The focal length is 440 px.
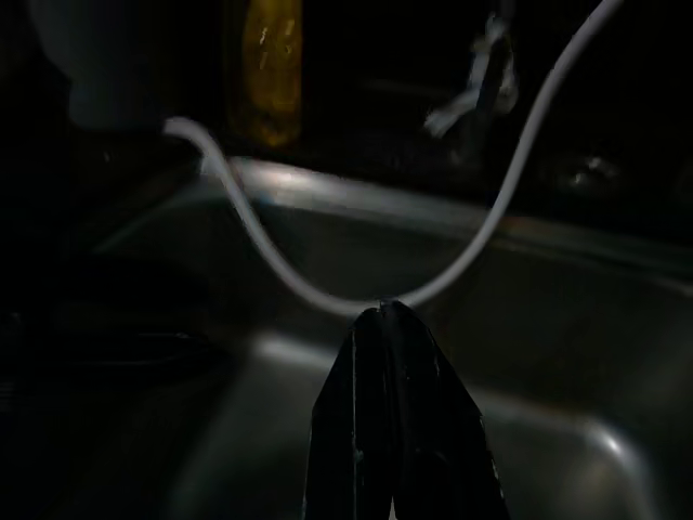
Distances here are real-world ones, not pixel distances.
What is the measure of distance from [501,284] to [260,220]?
228 mm

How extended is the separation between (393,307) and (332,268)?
33.0 cm

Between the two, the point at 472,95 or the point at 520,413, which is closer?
the point at 472,95

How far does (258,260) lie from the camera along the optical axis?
0.420 metres

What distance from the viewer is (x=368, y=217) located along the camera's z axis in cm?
39.7

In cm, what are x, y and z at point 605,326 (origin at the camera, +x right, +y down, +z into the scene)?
(22.1, 6.4, 37.1)

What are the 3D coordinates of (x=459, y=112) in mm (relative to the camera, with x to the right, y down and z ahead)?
(91, -113, 353)

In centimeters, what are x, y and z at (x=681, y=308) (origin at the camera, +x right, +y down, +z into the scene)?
(26.1, 4.4, 33.8)

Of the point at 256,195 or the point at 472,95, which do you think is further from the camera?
the point at 256,195

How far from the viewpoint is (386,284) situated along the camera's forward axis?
1.378ft

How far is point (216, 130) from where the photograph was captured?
0.446 metres

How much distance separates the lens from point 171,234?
1.260 ft

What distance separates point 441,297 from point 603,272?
5.26 inches

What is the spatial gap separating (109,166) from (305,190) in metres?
0.168

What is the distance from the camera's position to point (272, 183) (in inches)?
16.20

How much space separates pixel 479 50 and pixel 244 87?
0.221 meters

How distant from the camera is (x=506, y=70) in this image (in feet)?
1.067

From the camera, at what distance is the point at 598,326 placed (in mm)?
373

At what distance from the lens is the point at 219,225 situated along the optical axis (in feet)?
1.331

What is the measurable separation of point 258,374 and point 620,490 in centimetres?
35.1
